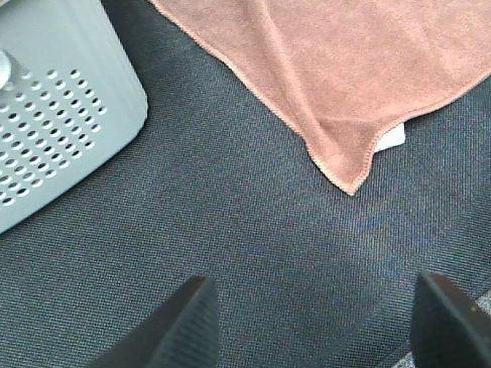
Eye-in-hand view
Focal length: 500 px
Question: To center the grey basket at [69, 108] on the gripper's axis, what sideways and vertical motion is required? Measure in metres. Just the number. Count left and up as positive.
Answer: +0.147, +0.004

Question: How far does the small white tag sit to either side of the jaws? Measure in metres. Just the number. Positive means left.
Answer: -0.065

